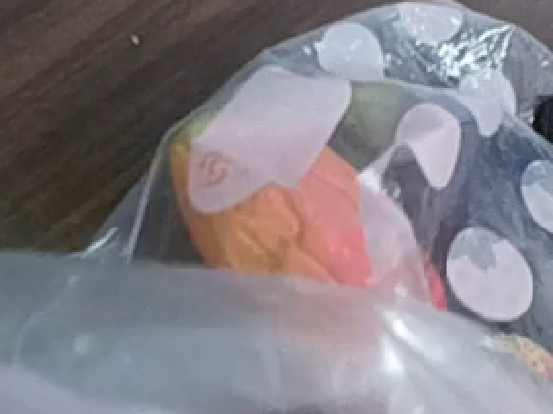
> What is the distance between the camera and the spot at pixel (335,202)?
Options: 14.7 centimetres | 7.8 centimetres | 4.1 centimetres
14.7 centimetres
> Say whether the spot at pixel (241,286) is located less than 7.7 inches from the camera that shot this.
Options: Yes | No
Yes
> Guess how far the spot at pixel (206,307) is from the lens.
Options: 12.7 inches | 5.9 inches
5.9 inches
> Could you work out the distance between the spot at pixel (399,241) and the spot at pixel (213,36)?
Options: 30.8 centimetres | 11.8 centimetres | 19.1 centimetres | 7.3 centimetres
11.8 centimetres
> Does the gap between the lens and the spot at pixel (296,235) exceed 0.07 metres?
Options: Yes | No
Yes
